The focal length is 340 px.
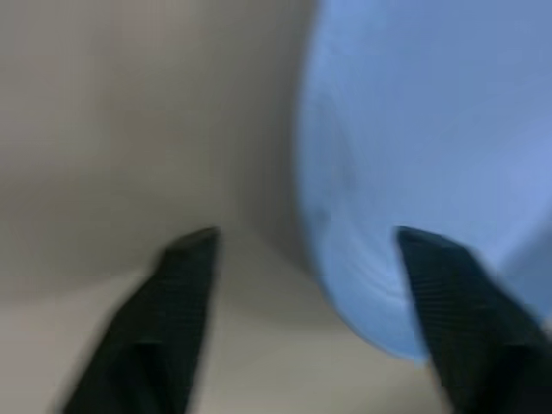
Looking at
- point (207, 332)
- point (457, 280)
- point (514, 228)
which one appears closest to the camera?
point (457, 280)

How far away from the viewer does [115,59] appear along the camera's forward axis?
72 mm

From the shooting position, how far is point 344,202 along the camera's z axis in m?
0.102

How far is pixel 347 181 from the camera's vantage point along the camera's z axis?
100 millimetres

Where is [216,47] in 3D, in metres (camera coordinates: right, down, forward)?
(-0.013, -0.038, 0.077)

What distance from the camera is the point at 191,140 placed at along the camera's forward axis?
0.084 metres

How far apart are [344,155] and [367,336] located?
0.189ft

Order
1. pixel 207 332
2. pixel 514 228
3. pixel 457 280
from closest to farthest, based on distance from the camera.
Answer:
pixel 457 280 → pixel 207 332 → pixel 514 228

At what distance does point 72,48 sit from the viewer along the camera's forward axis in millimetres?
68

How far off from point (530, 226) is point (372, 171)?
106 millimetres

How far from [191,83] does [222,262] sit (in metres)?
0.050

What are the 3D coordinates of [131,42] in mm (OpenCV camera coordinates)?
(-31, -36, 72)

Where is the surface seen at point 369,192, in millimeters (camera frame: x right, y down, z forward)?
(30, -5, 106)

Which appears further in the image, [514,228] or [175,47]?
[514,228]

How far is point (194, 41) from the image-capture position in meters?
0.076

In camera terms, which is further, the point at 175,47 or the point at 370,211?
the point at 370,211

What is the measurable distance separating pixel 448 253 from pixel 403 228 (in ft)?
0.079

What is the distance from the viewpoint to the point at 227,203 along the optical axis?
93mm

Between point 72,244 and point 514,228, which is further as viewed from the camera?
point 514,228

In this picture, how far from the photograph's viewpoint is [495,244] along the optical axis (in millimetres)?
155

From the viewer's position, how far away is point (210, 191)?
90mm

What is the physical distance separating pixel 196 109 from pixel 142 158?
0.69 inches
